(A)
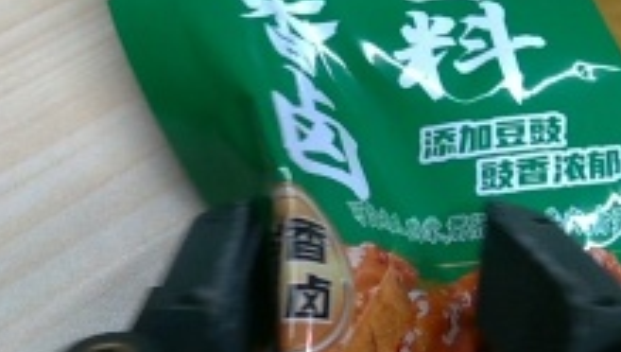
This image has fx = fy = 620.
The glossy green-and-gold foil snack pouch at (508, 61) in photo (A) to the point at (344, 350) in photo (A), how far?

approx. 7.3 centimeters

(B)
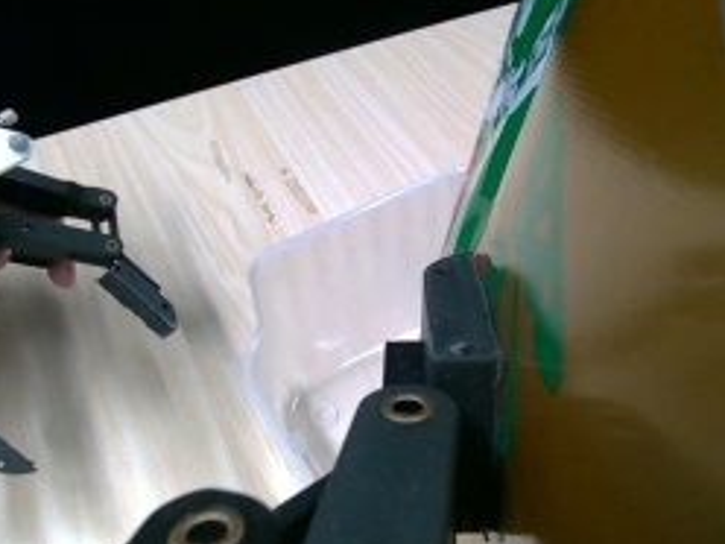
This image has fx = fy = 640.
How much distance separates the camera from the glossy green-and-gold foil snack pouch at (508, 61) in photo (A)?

approx. 12.7 centimeters

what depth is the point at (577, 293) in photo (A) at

approx. 7.0 centimeters

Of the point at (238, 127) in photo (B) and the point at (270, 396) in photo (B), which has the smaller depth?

the point at (270, 396) in photo (B)

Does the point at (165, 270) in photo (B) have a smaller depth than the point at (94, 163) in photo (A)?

no

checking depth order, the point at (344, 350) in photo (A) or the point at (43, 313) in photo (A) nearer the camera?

the point at (344, 350) in photo (A)

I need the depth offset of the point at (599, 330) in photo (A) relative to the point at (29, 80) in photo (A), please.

approx. -6.7 centimeters

